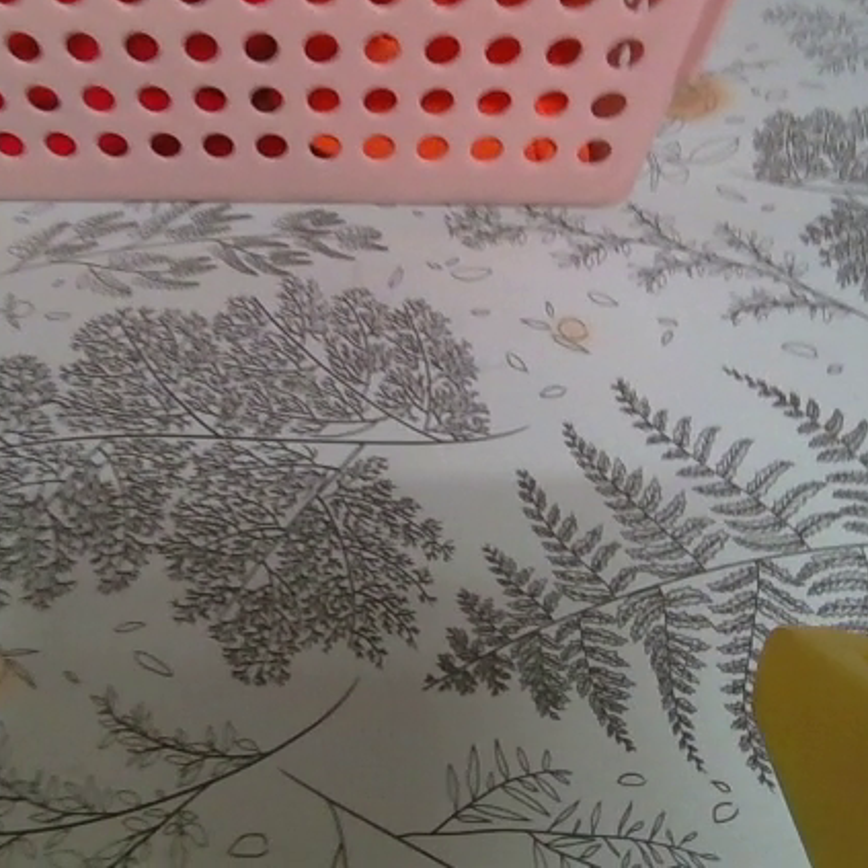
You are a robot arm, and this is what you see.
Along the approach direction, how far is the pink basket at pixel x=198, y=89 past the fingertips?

Approximately 15 cm

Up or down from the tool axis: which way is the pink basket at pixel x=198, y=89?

Up

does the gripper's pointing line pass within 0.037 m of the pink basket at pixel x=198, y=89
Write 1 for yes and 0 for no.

0

